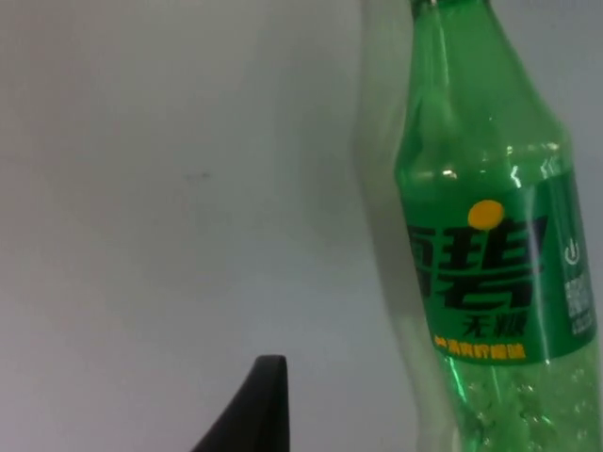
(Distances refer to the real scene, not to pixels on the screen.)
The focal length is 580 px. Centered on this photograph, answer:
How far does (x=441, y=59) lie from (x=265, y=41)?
0.07 meters

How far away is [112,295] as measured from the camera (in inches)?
8.38

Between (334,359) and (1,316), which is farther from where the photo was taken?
(334,359)

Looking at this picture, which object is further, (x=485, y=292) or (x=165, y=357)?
(x=165, y=357)

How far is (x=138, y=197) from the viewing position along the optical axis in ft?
0.69

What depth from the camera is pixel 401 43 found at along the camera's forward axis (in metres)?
0.23

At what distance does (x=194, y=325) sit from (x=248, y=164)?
0.07 meters

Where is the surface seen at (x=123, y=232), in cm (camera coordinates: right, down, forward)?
(-6.6, -0.2, 21.1)

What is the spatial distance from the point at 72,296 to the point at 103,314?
0.01 m

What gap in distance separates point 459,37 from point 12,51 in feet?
0.50

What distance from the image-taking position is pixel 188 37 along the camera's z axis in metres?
0.21

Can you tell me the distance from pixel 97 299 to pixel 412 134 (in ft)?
0.43

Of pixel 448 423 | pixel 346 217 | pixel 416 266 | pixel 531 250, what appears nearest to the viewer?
pixel 531 250

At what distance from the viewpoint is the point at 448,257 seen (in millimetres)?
197

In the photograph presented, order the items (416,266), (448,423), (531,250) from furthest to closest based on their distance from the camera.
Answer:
(448,423) → (416,266) → (531,250)

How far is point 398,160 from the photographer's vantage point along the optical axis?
21.6cm

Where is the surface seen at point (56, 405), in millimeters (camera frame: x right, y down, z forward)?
(-91, 62, 213)

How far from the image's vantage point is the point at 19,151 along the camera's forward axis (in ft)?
0.65

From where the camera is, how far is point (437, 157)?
198 millimetres

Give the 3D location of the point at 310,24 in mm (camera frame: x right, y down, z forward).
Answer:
(2, -80, 219)

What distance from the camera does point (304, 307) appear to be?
233mm

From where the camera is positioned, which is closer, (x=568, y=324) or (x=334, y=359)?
(x=568, y=324)

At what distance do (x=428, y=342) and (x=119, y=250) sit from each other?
0.439ft
